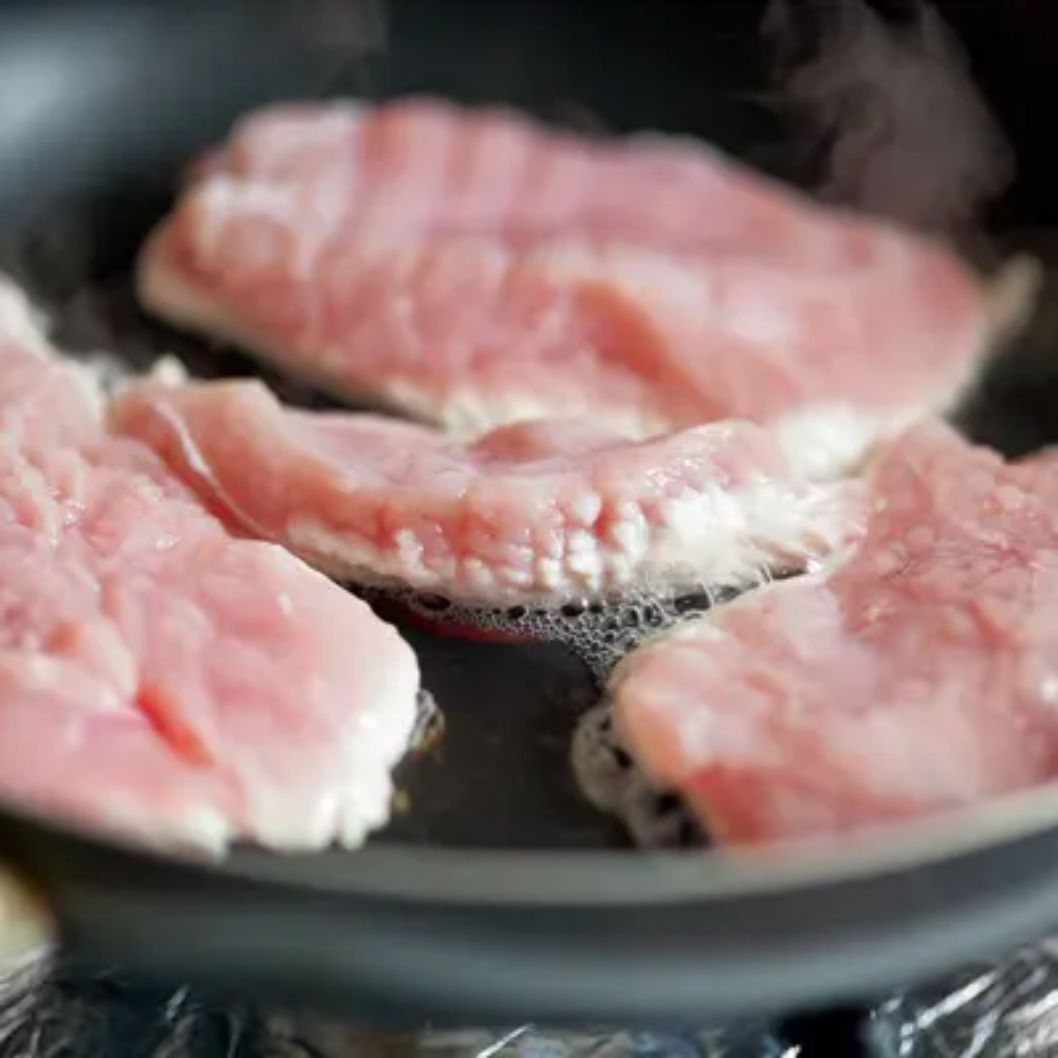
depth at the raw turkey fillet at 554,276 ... 43.8 centimeters
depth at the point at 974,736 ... 35.4 centimeters
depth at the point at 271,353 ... 44.4 centimeters
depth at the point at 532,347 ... 43.2 centimeters
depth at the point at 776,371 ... 42.8 centimeters
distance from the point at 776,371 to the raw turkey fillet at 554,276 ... 3.8 centimeters
